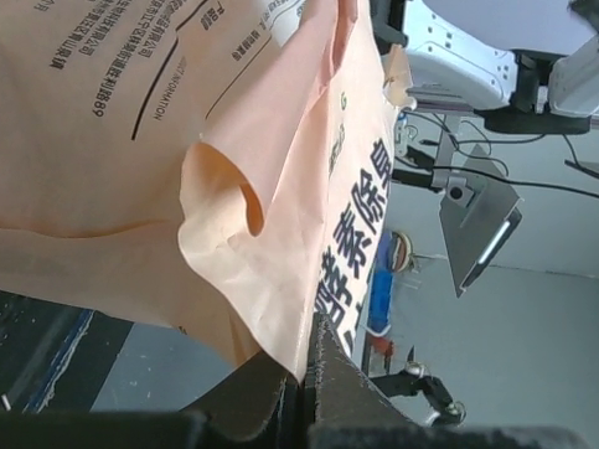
**Question:** Quick one: depth of pixel (233, 290) in m?
**Answer:** 0.092 m

**Question:** I want to know how far pixel (382, 290) is from the camera. Report lengths in m.
**Answer:** 2.962 m

**Question:** Who is nearer to the camera, pixel (592, 329) or pixel (417, 61)?
**Answer:** Pixel (417, 61)

**Question:** How much more depth does pixel (557, 292) have than pixel (280, 381) in m?
**Answer:** 2.938 m

**Question:** what depth is pixel (6, 404) at
Report lengths in m.
**Answer:** 0.230 m

**Question:** What's the 3D distance pixel (280, 381) to pixel (592, 329) in m?
**Answer:** 3.345 m

**Question:** How far is it from pixel (233, 290) over to pixel (6, 404) in m?
**Answer:** 0.198 m

**Question:** Work out how far pixel (557, 292) is from pixel (382, 290). Report lengths in m.
**Answer:** 1.176 m

